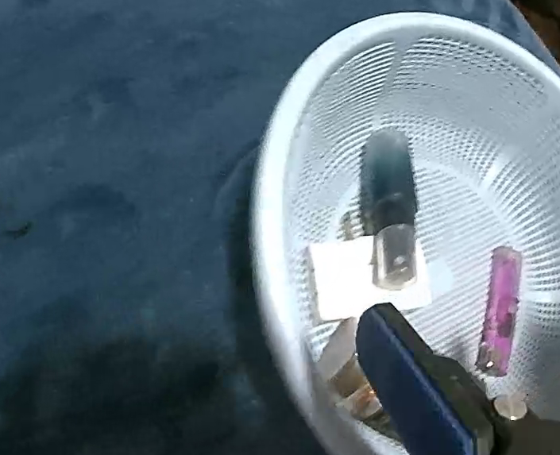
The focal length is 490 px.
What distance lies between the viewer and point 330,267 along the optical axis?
0.809 ft

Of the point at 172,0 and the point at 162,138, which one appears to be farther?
the point at 172,0

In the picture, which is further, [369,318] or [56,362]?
[56,362]

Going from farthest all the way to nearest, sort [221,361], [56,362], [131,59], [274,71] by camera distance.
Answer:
1. [274,71]
2. [131,59]
3. [221,361]
4. [56,362]

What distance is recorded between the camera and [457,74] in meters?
0.28

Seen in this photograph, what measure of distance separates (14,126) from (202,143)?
0.11 m

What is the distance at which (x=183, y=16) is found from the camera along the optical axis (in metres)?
0.30

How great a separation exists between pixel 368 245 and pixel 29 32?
24.0 centimetres

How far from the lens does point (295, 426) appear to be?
0.743 ft

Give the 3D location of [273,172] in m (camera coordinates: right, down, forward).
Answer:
(-0.002, -0.021, 0.187)

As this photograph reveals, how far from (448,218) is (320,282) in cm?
10.7

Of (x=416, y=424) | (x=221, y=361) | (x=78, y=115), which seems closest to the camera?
(x=416, y=424)

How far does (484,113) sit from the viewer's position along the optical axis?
30.2cm

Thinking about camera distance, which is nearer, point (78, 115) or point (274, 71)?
point (78, 115)

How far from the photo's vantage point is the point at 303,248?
10.09 inches

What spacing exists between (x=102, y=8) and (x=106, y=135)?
0.335ft

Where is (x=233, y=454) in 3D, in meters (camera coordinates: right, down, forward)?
(-0.017, 0.107, 0.213)

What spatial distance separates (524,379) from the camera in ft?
0.89

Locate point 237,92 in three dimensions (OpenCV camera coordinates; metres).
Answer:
(-0.024, -0.081, 0.286)

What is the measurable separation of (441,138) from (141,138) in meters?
0.19

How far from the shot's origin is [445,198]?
30.2cm

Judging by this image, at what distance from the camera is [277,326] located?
16.8 centimetres
